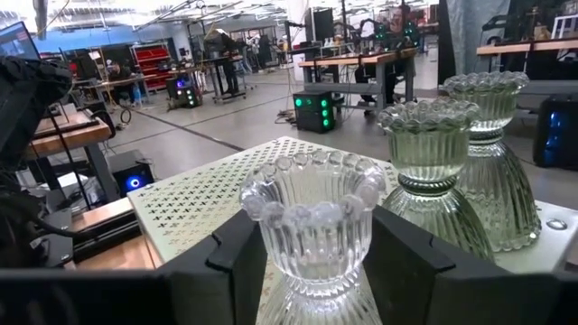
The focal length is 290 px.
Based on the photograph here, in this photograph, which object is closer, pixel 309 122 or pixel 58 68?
pixel 58 68

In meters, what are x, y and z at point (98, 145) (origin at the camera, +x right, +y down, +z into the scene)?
(-1.089, -0.090, 1.677)

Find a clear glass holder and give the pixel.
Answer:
(311,217)

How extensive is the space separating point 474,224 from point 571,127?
2.73 m

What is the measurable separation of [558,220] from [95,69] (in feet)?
22.33

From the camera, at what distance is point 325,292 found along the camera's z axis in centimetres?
8.8

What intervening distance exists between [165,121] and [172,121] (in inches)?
6.36

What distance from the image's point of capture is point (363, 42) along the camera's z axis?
3459 millimetres

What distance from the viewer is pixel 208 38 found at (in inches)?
232.91

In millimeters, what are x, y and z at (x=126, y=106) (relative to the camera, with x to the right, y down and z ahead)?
(-3462, -1191, 6270)

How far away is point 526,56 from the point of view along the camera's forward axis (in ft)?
7.77

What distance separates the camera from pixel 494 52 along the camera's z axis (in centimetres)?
247.2

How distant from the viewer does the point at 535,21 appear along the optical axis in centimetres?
244.6

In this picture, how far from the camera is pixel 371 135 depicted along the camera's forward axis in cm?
332.7

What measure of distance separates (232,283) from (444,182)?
0.334 ft

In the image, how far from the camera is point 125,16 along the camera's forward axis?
18.056 feet

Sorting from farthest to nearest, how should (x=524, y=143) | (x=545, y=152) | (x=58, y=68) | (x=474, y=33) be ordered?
1. (x=474, y=33)
2. (x=524, y=143)
3. (x=545, y=152)
4. (x=58, y=68)

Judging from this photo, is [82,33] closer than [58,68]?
No
